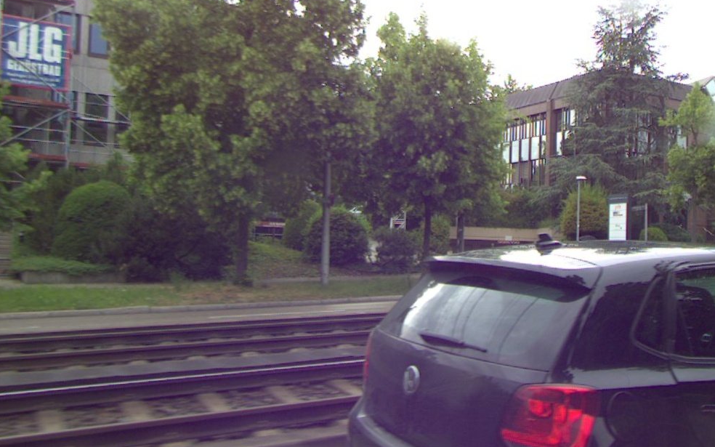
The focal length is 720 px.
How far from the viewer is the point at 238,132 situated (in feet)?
62.4

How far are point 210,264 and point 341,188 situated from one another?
16.6 feet

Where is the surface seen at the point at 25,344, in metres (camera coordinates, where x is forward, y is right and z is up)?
(9.16, -4.12, -1.45)

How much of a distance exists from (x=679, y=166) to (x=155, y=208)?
24.0 m

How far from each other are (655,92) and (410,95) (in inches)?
1113

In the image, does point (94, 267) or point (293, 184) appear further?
point (94, 267)

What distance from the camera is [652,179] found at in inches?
1581

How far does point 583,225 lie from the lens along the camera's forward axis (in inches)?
1509

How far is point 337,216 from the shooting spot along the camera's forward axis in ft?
92.2

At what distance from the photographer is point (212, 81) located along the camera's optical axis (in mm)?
18816

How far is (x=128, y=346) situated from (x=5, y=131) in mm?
9799

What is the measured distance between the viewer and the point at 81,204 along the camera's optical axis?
929 inches

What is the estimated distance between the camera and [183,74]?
1921 cm

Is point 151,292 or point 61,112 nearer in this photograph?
point 151,292

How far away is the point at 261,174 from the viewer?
65.1 feet

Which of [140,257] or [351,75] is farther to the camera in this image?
[140,257]

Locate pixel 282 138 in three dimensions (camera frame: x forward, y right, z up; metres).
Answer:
(21.42, -2.21, 2.42)

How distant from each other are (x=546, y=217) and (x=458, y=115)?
2670 centimetres

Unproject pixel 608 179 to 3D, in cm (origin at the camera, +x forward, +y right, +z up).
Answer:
(4624, 1658, 278)

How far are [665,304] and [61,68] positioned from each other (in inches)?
1159

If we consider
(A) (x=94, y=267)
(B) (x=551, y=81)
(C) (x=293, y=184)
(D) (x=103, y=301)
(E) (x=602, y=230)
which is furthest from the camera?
(B) (x=551, y=81)

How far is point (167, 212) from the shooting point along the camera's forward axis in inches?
932

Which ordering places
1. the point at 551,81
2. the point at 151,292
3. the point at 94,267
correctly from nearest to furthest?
the point at 151,292
the point at 94,267
the point at 551,81
